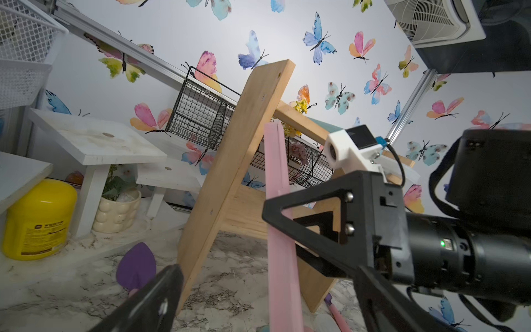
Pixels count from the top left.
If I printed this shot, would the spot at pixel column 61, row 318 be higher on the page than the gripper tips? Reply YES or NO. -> NO.
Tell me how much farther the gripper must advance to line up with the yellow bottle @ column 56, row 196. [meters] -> Approximately 0.194m.
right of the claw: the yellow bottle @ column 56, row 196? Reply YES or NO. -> NO.
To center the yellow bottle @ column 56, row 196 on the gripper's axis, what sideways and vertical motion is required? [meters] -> Left: 0.351m, then down: 0.088m.
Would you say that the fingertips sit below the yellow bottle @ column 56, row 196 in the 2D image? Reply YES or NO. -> YES.
